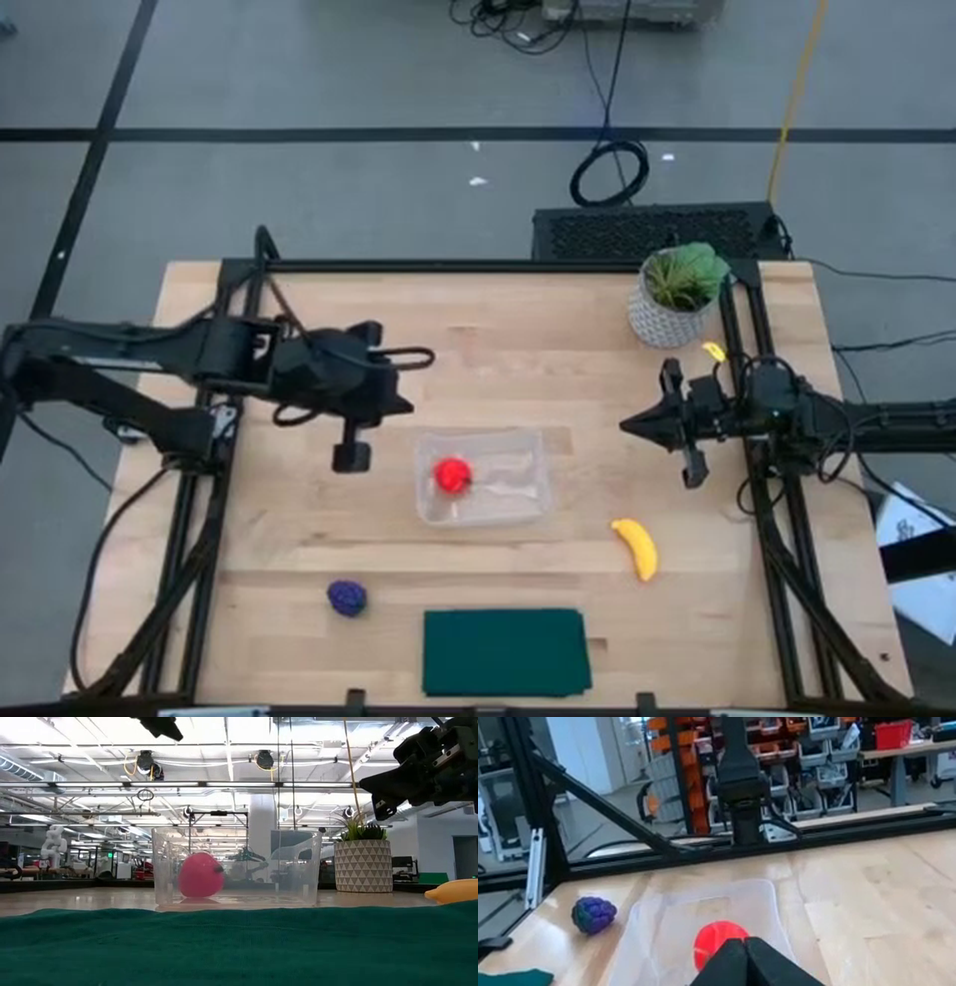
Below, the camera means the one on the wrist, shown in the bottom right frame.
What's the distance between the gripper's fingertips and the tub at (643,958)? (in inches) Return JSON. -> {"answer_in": 14.4}
